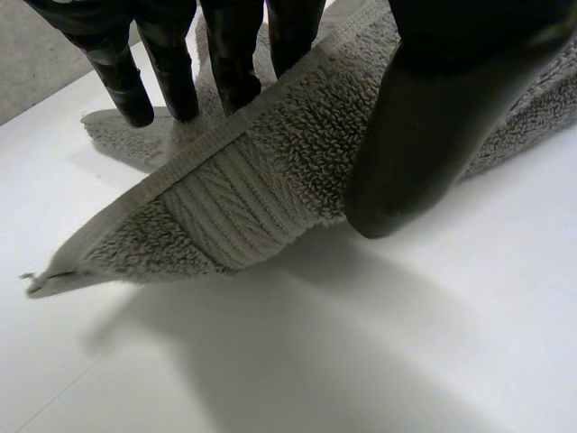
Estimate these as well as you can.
- Do you think the surface at [0, 144] or the surface at [68, 72] is closer to the camera? Use a full sentence.
- Of the surface at [68, 72] and the surface at [0, 144], the one nearer the lens is the surface at [0, 144].
- Work out how far the surface at [21, 61] is from the camera's viewpoint. Give it in metres. Use a full sentence.
- The camera sees the surface at [21, 61] at a depth of 0.516 meters.
- how far away is the surface at [0, 144] from the surface at [68, 72]
Give it in metres. Use a full sentence.
- The surface at [68, 72] and the surface at [0, 144] sit about 0.161 meters from each other.
- please estimate depth for the surface at [15, 25]
Give it in metres. Tell me briefly.
- The camera depth at the surface at [15, 25] is 0.498 meters.
- What's the depth of the surface at [63, 59] in this frame (metres)? Use a full sentence.
- From the viewpoint of this photo, the surface at [63, 59] is 0.547 meters away.
- How far away from the viewer does the surface at [38, 105] sit (metres)? Use a full sentence.
- The range from the camera to the surface at [38, 105] is 0.536 meters.
- depth from camera for the surface at [74, 70]
Give it in metres. Use a full sentence.
- In camera coordinates, the surface at [74, 70] has a depth of 0.560 meters.
- How far does the surface at [21, 61] sit from the surface at [38, 105] (metres)? Use a full sentence.
- distance from the surface at [38, 105] to the surface at [21, 61] is roughly 0.063 meters
